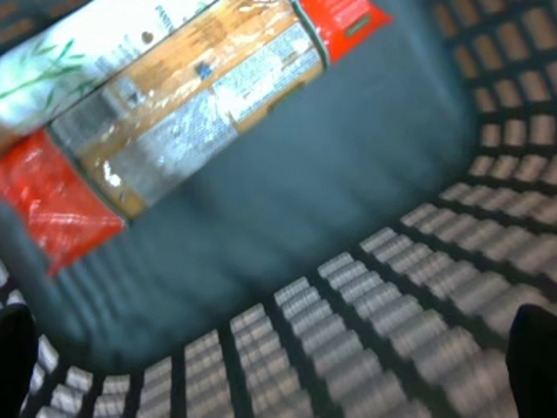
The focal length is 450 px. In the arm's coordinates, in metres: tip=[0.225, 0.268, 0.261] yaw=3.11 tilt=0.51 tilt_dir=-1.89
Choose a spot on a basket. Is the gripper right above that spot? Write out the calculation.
Basket: at (465, 184)
Going straight down, the gripper lands at: (211, 226)
Error right in the image ≈ 0.186 m
Error up in the image ≈ 0.033 m
Image right, in the arm's axes = (cos(yaw), sin(yaw)) = (cos(3.11), sin(3.11)) = (-1.000, 0.032)
Image up, in the arm's axes = (-sin(yaw), cos(yaw)) = (-0.032, -1.000)
Move = error right * image right + error up * image up = 0.186 * (-1.000, 0.032) + 0.033 * (-0.032, -1.000) = (-0.187, -0.027) m
New position = tip + move = (0.225, 0.268) + (-0.187, -0.027) = (0.038, 0.241) m
Length of the move = sqrt((-0.187)^2 + (-0.027)^2) = 0.189 m
Lined up (within 0.02 m)? 0.189 >= 0.02, so no
